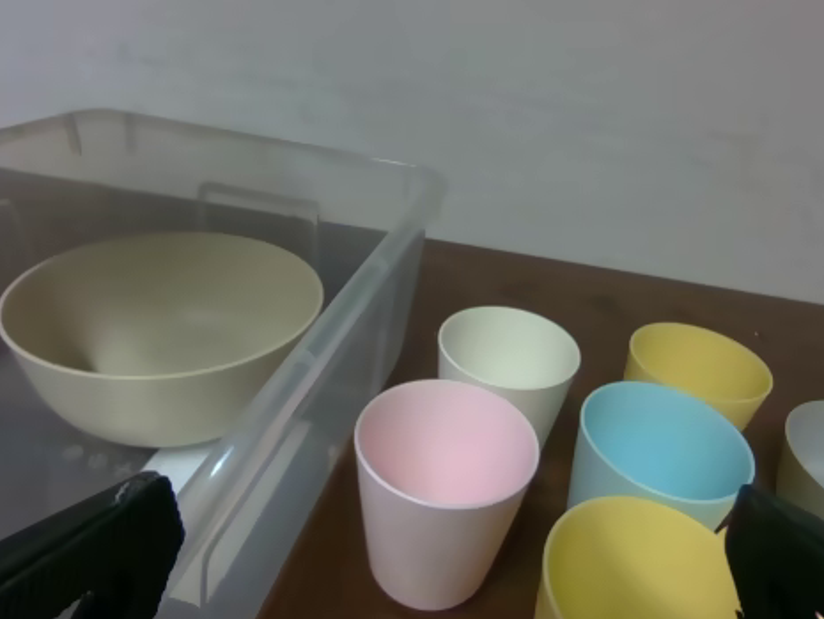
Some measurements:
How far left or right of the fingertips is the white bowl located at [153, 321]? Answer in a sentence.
Seen from the wrist camera, the white bowl located at [153, 321] is offset from the fingertips by 7.7 in left.

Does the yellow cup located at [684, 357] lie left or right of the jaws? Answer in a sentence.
Relative to the end effector, the yellow cup located at [684, 357] falls on the right.

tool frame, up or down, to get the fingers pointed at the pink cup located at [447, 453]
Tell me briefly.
The gripper should go down.

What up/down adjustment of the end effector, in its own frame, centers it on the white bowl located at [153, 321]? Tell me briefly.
Move the gripper 3.5 in down.

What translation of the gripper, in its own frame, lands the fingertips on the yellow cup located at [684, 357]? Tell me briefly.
You'd move 5.7 in right, 3.8 in down and 9.4 in forward.

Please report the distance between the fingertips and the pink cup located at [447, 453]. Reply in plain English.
Distance from the fingertips to the pink cup located at [447, 453]: 7.5 in.

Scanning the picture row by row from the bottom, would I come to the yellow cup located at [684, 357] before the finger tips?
No.

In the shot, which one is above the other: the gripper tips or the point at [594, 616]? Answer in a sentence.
In the shot, the gripper tips are above the point at [594, 616].

